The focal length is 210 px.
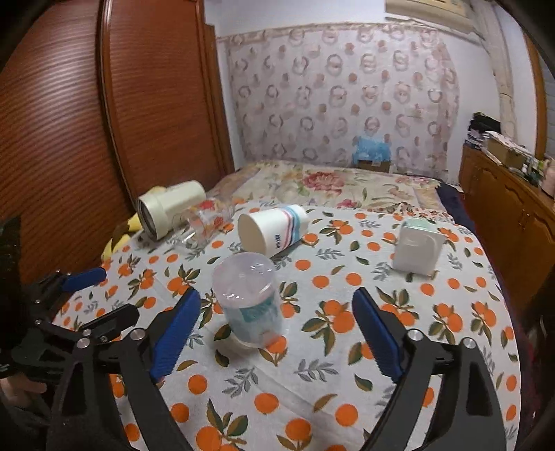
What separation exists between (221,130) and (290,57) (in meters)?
1.107

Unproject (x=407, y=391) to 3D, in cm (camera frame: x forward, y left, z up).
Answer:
(4.2, -4.0, -4.8)

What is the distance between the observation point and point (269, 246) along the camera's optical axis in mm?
263

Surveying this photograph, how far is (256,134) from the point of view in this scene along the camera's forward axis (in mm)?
2146

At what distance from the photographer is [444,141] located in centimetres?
140.6

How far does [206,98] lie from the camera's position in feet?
3.648

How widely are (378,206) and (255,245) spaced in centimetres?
83.6

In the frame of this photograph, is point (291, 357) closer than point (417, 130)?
Yes

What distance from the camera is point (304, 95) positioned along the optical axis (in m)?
1.755

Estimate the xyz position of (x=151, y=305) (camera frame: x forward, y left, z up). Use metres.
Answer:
(0.244, 0.170, -0.098)

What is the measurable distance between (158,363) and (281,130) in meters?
2.278

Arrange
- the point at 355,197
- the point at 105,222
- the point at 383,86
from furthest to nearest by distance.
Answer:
the point at 383,86
the point at 355,197
the point at 105,222

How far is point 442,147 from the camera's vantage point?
4.745 ft

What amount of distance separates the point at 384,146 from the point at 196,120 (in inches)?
63.16

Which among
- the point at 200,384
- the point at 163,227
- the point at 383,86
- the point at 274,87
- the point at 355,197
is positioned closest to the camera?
the point at 200,384

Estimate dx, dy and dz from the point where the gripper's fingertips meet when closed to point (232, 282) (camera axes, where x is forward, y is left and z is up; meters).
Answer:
(0.035, 0.036, -0.002)

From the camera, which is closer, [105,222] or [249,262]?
[249,262]

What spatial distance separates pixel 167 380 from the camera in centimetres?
15.8

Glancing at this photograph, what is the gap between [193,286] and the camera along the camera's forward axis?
10.69 inches

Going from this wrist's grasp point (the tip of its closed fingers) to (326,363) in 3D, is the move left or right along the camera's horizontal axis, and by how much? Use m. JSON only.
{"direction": "right", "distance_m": 0.046}

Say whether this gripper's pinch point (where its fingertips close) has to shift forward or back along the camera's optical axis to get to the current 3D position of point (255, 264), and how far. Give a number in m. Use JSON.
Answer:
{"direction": "forward", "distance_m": 0.049}

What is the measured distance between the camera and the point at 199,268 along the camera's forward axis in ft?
0.988

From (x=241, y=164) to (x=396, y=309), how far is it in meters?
2.419

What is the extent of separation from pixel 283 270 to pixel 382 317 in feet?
0.665

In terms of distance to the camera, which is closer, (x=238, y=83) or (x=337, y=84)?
(x=337, y=84)

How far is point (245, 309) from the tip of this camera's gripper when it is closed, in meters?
0.040

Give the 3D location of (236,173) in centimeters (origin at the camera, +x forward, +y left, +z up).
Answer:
(131.5, 25.9, 38.5)
